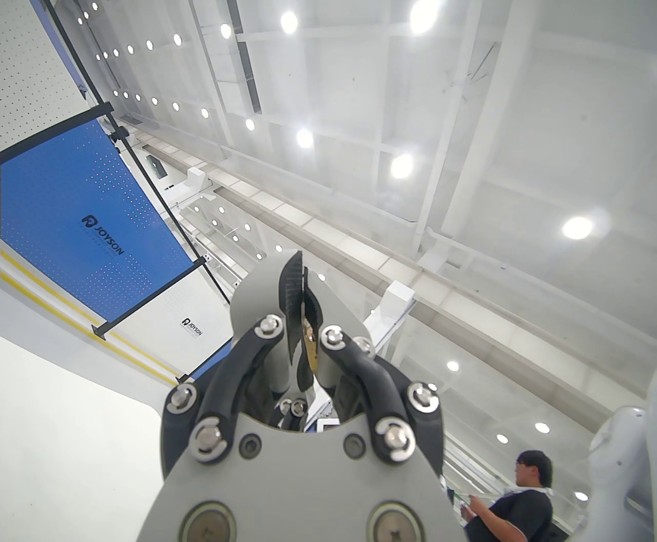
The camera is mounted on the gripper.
Pixel 319,463: more than 0.14 metres from the lens or not? Reply YES or NO. -> NO
what is distance of pixel 257,200 to the camera
Report lengths in metres. -> 5.83
Please tell me the depth of pixel 565,187 as seen from the camera. Report lengths in metres. -> 2.38
